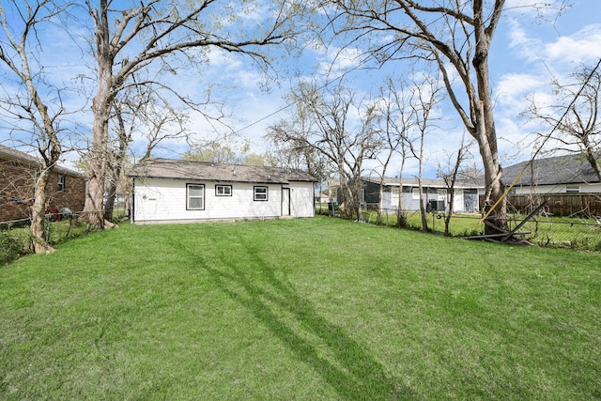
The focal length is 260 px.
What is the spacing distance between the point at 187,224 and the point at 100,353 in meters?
10.2

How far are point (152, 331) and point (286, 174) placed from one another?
1560 centimetres

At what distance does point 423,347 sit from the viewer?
9.42 ft

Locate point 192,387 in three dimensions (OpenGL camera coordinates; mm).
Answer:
(-922, -1588, -2248)

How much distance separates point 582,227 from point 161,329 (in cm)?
1544

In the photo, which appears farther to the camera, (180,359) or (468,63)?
(468,63)

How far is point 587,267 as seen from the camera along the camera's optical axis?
5.56 metres

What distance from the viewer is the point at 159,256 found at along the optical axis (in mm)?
6223

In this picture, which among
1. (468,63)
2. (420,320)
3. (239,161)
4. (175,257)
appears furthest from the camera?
(239,161)

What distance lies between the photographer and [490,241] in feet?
29.1

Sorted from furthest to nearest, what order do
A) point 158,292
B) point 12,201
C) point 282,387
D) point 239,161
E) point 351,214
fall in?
point 239,161
point 351,214
point 12,201
point 158,292
point 282,387

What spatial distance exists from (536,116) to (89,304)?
14.3m

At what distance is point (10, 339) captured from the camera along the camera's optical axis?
293 centimetres

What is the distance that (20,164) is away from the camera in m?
11.2

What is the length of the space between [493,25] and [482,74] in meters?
1.47

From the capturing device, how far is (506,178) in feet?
84.0

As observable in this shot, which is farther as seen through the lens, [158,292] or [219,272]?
[219,272]

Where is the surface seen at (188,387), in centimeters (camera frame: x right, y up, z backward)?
(-95, -159, -225)

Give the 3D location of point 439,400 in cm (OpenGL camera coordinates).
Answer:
(112, -161, -213)

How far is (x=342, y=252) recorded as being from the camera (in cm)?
714

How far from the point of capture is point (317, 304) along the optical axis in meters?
3.90

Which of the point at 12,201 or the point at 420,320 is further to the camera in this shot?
the point at 12,201

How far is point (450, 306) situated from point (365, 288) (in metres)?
1.26
